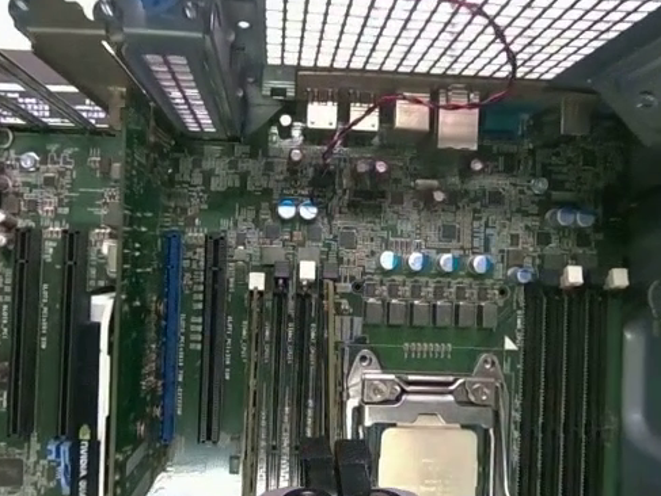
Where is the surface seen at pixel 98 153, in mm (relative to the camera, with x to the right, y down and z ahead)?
(-103, -42, 233)

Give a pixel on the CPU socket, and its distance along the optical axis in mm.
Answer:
[435,443], 236 mm

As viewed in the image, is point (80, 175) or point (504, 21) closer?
point (504, 21)

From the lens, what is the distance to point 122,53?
0.461 feet

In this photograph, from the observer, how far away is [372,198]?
0.777 ft

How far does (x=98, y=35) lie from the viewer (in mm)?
129

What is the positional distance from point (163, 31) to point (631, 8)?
0.129 metres

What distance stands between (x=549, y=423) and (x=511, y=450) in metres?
0.021

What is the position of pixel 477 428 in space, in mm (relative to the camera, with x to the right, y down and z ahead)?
(65, 80, 241)

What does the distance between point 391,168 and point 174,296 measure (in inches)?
4.37

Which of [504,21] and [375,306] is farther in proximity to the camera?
[375,306]

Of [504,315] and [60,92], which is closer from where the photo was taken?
[60,92]

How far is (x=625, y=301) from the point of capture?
25.3cm

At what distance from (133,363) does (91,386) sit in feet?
0.056

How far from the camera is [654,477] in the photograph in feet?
0.764

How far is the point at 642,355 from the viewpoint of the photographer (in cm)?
24.8

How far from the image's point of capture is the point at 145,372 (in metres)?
0.191

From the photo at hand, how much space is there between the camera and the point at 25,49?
14.5cm
